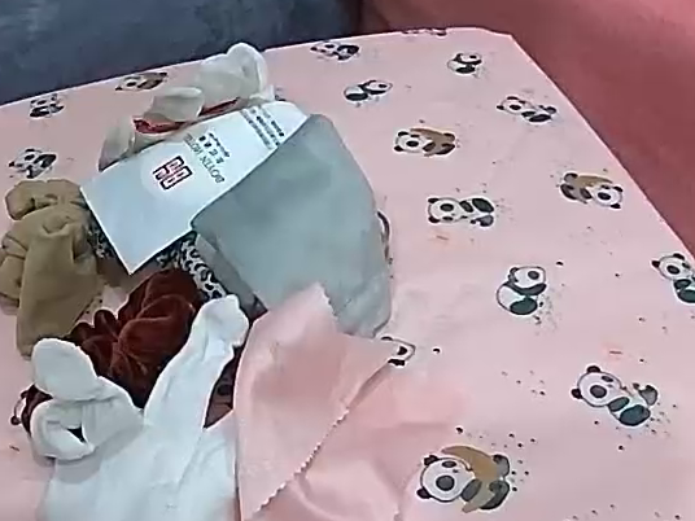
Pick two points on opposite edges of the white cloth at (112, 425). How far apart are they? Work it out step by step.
Actual size ≈ 7.5 cm
Opposite edges: (31, 425), (232, 425)
Apparent size = 232 - 31 = 201 px
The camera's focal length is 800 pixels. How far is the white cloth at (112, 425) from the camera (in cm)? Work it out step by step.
Depth = focal length * actual size / apparent size = 800 * 7.5 / 201 = 29.9 cm
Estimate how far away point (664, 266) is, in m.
0.36
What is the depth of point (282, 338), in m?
0.28
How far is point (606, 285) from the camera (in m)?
0.35
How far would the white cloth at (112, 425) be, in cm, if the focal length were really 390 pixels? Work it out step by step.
Depth = focal length * actual size / apparent size = 390 * 7.5 / 201 = 14.6 cm
